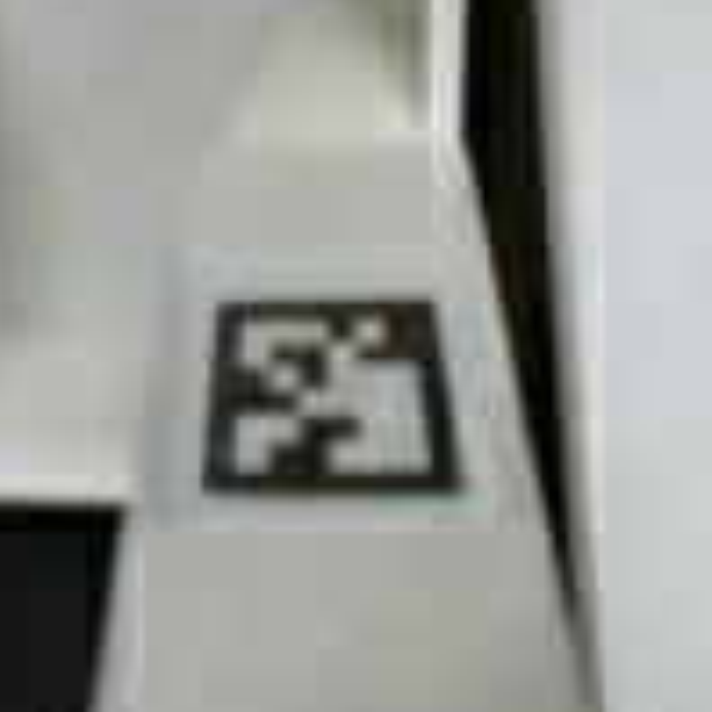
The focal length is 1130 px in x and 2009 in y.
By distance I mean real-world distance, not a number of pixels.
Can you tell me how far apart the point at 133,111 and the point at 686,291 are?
0.252 ft

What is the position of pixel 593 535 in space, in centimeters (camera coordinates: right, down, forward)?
(2.9, 1.2, 14.1)

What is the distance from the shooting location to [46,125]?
0.16 meters

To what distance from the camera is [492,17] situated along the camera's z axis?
158 millimetres

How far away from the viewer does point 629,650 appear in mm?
143

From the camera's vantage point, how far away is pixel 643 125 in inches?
5.17

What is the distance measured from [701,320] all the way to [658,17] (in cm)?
2.1

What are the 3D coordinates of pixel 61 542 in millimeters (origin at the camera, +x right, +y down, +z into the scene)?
(-46, 17, 176)

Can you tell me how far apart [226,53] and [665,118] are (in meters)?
0.06

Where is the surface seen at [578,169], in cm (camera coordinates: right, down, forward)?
(2.6, -1.2, 13.3)

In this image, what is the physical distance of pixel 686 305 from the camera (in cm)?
13.5

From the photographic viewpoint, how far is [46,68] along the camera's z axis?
0.16m

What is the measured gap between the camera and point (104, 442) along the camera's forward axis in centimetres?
15.7

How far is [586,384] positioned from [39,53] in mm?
81

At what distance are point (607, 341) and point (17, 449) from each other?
0.08m

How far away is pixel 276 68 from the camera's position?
0.501ft

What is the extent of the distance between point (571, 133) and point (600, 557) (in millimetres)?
30

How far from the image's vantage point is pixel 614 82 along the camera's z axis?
0.13 meters
